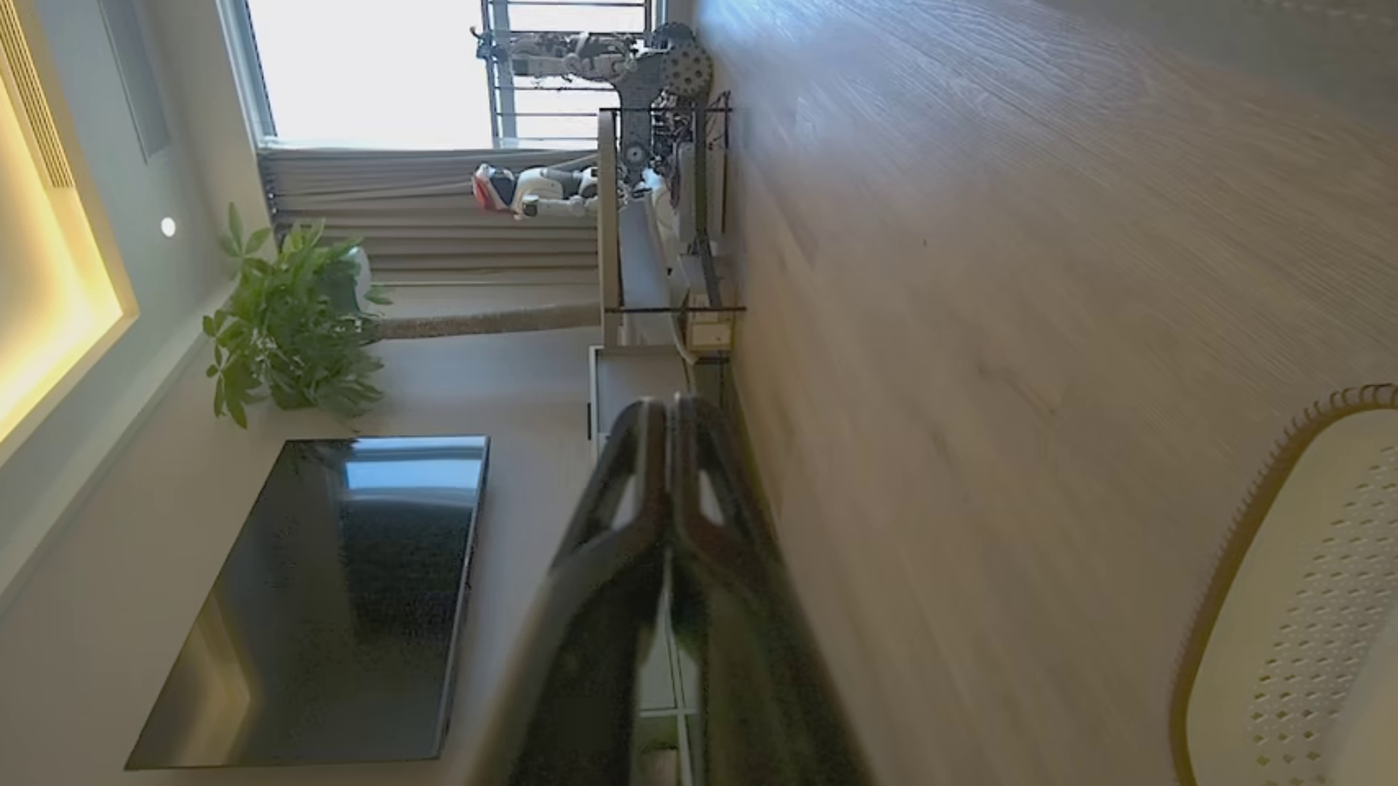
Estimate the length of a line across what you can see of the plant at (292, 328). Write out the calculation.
True span ≈ 78.7 cm
Opposite edges: (290, 410), (296, 225)
Span in the image = √((296 − 290)² + (410 − 225)²) = 185 px
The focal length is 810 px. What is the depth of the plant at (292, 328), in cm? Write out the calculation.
Distance from the camera = focal length × true span ÷ span in the image = 810 × 78.7 ÷ 185 = 344.6 cm
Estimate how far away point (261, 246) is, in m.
4.021
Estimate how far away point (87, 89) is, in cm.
326.7
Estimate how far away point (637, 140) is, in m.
3.193
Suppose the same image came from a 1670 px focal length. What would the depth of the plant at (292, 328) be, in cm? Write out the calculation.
Distance from the camera = focal length × true span ÷ span in the image = 1670 × 78.7 ÷ 185 = 710.4 cm
